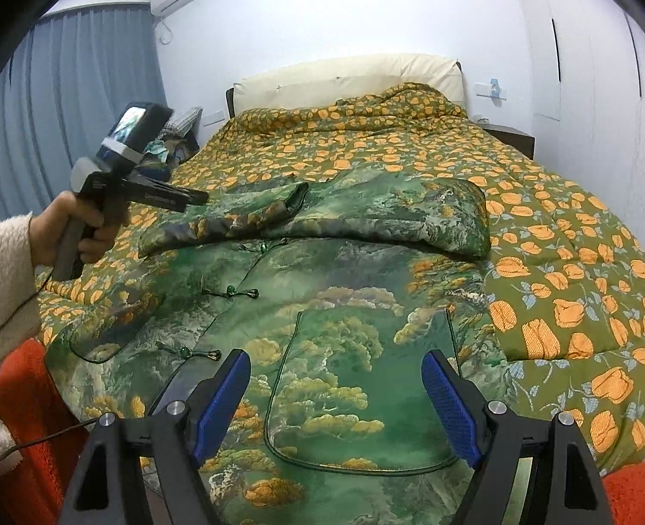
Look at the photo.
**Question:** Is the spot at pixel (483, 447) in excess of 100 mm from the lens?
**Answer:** no

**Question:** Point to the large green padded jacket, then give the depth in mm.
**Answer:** (344, 284), 285 mm

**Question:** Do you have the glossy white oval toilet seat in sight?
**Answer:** no

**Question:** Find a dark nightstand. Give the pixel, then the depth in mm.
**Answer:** (514, 137), 1290 mm

